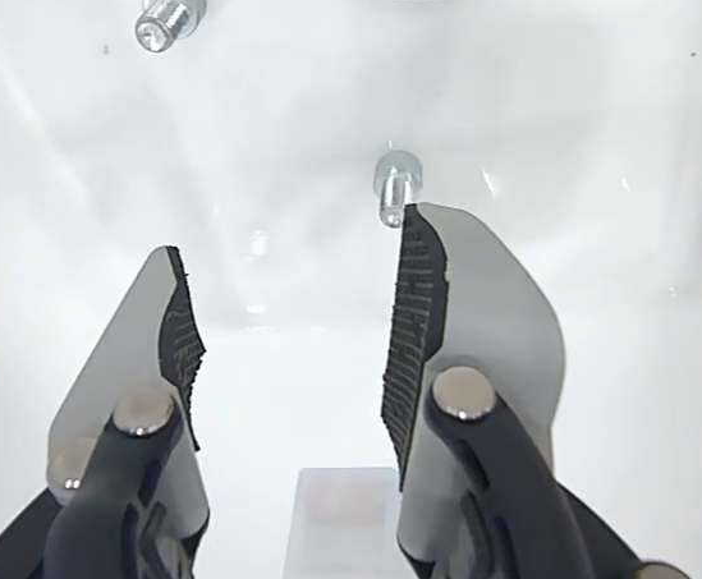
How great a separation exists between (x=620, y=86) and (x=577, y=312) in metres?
0.07

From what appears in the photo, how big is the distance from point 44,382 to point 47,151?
0.354 ft

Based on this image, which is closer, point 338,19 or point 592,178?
point 338,19

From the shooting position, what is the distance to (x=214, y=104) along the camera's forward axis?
15.0cm

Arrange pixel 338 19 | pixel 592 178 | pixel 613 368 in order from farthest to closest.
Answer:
pixel 613 368, pixel 592 178, pixel 338 19

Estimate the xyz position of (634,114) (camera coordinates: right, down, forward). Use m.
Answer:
(0.066, -0.041, 0.143)

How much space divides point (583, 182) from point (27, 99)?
5.64 inches

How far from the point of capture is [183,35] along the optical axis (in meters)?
0.13

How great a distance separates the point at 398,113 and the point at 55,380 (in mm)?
169

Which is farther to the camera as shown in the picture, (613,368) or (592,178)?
(613,368)

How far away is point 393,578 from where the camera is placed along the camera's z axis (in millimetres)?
145

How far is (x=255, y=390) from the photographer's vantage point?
0.21 metres

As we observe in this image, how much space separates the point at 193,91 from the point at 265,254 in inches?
2.09

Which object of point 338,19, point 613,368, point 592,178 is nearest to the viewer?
point 338,19

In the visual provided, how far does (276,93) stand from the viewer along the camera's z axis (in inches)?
5.78

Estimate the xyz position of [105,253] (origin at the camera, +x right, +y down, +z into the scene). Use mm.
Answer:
(-76, -11, 187)

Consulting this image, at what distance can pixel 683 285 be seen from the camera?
6.99 inches

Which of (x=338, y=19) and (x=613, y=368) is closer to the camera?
(x=338, y=19)

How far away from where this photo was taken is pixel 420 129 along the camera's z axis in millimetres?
150

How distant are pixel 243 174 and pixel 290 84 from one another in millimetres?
30

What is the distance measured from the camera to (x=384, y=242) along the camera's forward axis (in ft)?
0.58

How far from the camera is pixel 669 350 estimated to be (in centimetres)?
19.4

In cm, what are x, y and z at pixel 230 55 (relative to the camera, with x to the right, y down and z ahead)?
(-2.9, -5.4, 14.1)
